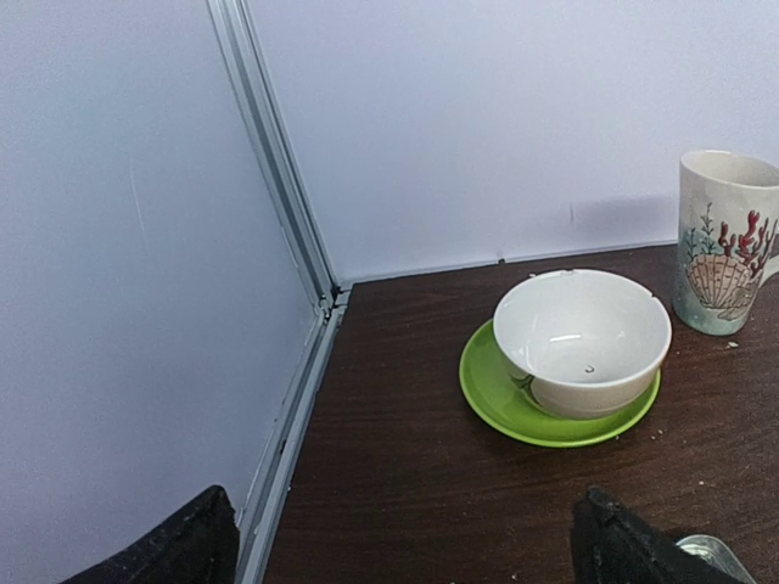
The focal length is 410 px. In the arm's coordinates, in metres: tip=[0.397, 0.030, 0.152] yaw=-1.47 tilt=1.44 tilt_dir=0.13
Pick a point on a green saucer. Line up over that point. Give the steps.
Green saucer: at (506, 408)
Spot straight below the gripper: below the image
Offset right in the image ≈ 0.047 m
Offset up in the image ≈ 0.143 m
Image right, in the arm's axes = (cos(yaw), sin(yaw)) = (cos(-1.47), sin(-1.47)) = (0.101, -0.995)
Image up, in the arm's axes = (-sin(yaw), cos(yaw)) = (0.995, 0.101)
Move = offset right * image right + offset up * image up = 0.047 * (0.101, -0.995) + 0.143 * (0.995, 0.101) = (0.147, -0.032) m
New position = tip + move = (0.397, 0.030) + (0.147, -0.032) = (0.544, -0.002) m
Length of the move = sqrt(0.147^2 + (-0.032)^2) = 0.150 m
Lined up already (within 0.02 m)? 0.150 >= 0.02, so no
